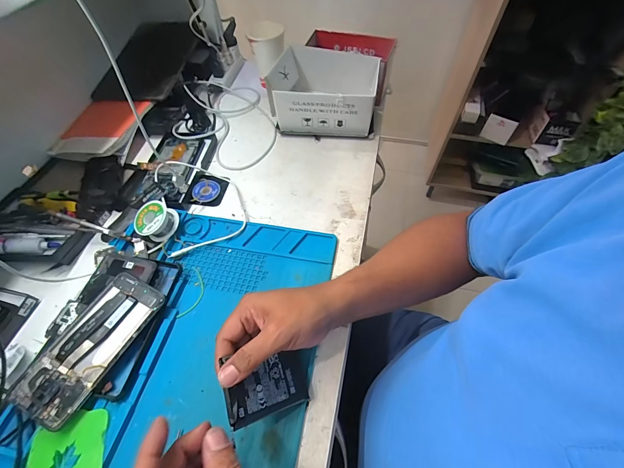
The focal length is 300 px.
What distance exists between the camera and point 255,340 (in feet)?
0.927

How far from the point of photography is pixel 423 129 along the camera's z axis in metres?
1.635

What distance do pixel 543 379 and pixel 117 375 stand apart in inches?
15.95

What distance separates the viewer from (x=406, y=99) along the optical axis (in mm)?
1473

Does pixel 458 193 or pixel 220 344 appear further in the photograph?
pixel 458 193

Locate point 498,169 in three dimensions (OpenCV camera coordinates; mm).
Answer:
(753, -260, 1217)

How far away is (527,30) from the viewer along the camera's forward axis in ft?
2.922

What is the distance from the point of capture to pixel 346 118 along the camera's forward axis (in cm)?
55.3

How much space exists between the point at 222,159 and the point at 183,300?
28.0cm

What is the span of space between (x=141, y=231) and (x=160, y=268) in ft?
0.196

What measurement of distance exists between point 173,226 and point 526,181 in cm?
133.2

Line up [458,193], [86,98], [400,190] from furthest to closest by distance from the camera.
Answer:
1. [400,190]
2. [458,193]
3. [86,98]

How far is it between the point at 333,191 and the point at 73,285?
0.409 metres

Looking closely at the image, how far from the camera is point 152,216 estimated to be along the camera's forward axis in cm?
43.6

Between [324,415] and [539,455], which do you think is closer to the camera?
[539,455]

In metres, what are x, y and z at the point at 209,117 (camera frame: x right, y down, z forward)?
(-0.218, -0.248, 0.642)

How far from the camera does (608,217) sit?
21.0cm

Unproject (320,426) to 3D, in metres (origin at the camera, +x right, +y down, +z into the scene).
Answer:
(0.009, 0.206, 0.323)

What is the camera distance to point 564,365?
0.185 m

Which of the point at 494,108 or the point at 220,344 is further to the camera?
the point at 494,108

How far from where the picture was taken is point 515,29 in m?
0.889

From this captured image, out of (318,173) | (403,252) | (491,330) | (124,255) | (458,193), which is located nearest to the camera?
(491,330)

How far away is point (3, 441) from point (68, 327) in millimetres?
119
